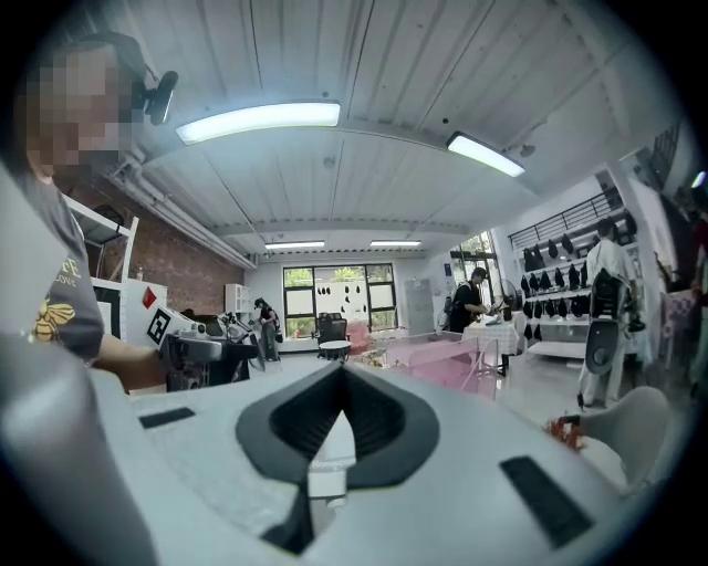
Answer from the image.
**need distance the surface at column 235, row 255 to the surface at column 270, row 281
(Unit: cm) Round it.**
That's roughly 134 cm.

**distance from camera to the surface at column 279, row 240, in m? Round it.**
Roughly 3.82 m.

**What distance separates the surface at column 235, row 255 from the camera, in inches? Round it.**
It's about 131 in away.

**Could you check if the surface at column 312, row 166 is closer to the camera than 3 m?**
yes

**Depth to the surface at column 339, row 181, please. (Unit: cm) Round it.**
Roughly 210 cm.

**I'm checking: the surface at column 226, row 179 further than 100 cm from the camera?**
yes

